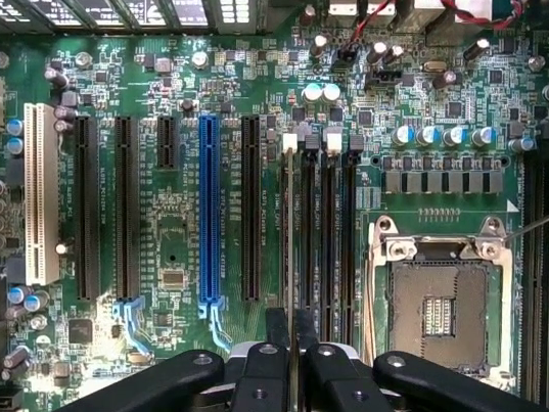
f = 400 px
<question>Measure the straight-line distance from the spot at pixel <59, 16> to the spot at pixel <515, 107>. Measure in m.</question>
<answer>The distance is about 0.234m.</answer>
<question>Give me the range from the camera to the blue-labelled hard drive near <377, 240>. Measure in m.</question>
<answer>I can't find the blue-labelled hard drive in this picture.</answer>
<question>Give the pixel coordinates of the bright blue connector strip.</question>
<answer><207, 213></answer>
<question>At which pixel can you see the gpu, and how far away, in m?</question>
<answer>The camera can't see the gpu from here.</answer>
